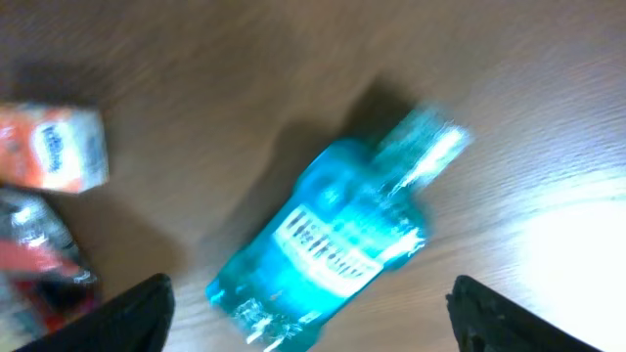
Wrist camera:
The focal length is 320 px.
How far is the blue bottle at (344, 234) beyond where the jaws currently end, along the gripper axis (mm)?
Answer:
Estimated 65mm.
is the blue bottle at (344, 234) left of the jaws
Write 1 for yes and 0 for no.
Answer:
0
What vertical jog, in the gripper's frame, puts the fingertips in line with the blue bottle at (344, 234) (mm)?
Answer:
Shift 25mm down.
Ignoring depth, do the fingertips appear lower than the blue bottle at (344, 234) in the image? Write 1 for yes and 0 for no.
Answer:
1.
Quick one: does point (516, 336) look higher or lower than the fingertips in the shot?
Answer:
Point (516, 336) is lower in the shot.
